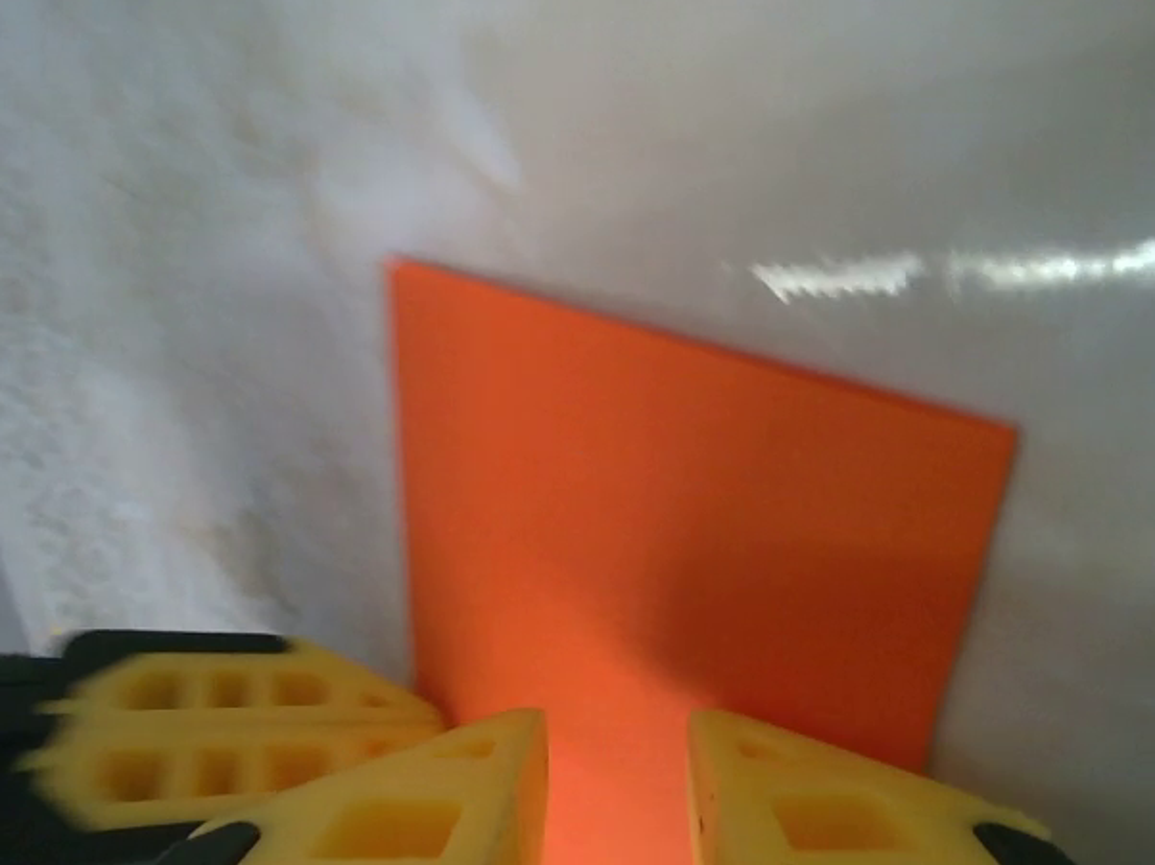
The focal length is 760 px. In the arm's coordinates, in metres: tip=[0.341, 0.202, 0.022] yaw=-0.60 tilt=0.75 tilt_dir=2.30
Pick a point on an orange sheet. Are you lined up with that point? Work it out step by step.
Orange sheet: at (662, 526)
Spot straight below the gripper: (680, 700)
Error right in the image ~ -0.003 m
Error up in the image ~ 0.026 m
Image right, in the arm's axes = (cos(yaw), sin(yaw)) = (cos(-0.60), sin(-0.60)) = (0.825, -0.565)
Image up, in the arm's axes = (-sin(yaw), cos(yaw)) = (0.565, 0.825)
Move = error right * image right + error up * image up = -0.003 * (0.825, -0.565) + 0.026 * (0.565, 0.825) = (0.012, 0.023) m
Target = tip + move = (0.341, 0.202) + (0.012, 0.023) = (0.353, 0.225) m
Distance to move = sqrt(0.012**2 + 0.023**2) = 0.026 m
Lined up (within 0.02 m)? 0.026 >= 0.02, so no
